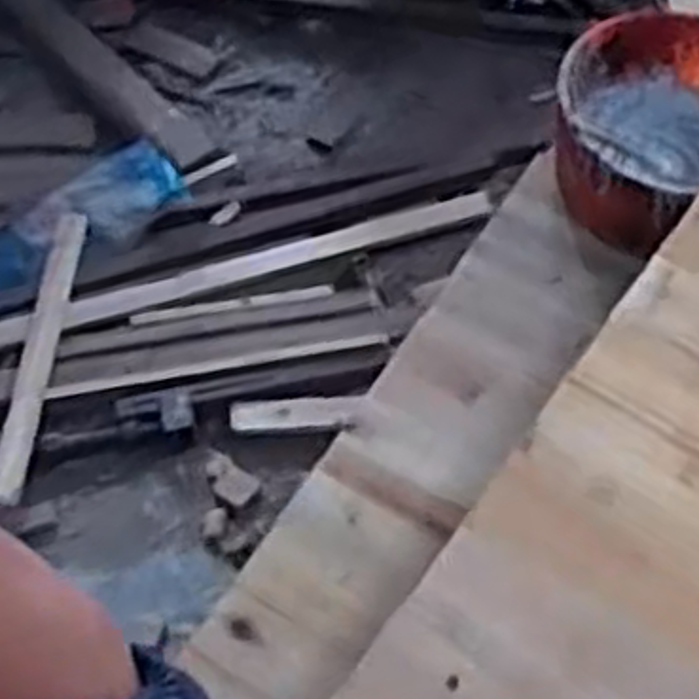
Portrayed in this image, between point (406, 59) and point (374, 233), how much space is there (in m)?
0.39

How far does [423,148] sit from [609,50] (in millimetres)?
880

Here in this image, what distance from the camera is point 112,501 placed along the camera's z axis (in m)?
1.64

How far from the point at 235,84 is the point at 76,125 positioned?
25.9 cm

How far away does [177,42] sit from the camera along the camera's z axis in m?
2.05

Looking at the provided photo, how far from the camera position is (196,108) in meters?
1.99

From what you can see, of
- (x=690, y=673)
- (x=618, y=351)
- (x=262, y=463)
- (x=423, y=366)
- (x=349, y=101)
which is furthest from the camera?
(x=349, y=101)

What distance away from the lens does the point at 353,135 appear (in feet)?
6.47

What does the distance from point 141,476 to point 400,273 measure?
0.46 m

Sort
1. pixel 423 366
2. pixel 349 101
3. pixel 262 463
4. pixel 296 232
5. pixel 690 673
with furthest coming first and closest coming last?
pixel 349 101 → pixel 296 232 → pixel 262 463 → pixel 423 366 → pixel 690 673

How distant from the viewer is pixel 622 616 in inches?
27.02

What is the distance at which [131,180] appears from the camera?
6.003 feet

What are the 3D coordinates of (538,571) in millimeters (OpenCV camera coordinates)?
(103, 120, 699)

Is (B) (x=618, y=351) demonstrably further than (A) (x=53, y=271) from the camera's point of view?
No

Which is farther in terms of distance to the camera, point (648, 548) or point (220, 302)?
point (220, 302)

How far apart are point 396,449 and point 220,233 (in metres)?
0.96

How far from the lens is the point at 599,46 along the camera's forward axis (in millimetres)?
1051

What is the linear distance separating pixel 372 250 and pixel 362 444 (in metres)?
0.91

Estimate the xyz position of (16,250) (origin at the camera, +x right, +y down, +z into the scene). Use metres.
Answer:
(-0.473, -0.140, 1.804)

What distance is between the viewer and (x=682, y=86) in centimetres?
109.6

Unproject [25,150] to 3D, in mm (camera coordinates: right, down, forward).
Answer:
(-499, -306, 1944)

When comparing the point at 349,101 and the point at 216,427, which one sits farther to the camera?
the point at 349,101

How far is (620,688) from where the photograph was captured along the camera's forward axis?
0.67 meters
